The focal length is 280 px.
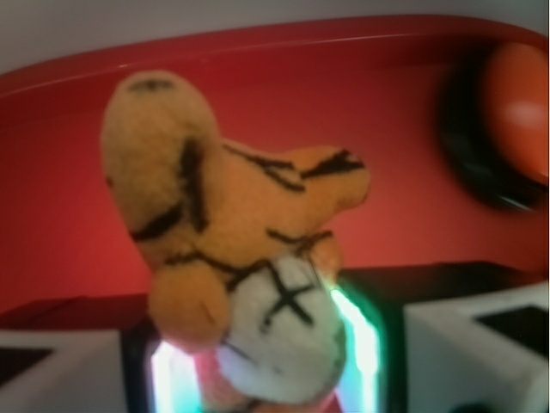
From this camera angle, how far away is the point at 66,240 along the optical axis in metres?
0.128

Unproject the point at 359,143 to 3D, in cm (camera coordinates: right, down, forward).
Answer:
(4.9, -3.3, 13.9)

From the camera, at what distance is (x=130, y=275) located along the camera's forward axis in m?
0.128

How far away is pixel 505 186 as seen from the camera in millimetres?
127

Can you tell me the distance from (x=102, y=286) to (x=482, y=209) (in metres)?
0.193

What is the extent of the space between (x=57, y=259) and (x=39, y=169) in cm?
4.4

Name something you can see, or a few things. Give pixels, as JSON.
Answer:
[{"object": "tiger", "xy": [240, 258]}]

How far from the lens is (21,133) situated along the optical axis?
0.130 m

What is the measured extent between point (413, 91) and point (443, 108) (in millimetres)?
18

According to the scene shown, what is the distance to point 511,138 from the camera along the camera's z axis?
0.382ft

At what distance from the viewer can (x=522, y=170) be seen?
0.119 metres

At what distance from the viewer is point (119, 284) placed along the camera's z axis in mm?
127

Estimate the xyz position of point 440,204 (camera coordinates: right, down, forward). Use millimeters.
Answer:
(91, -3, 140)

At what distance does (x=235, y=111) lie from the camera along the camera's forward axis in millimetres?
133
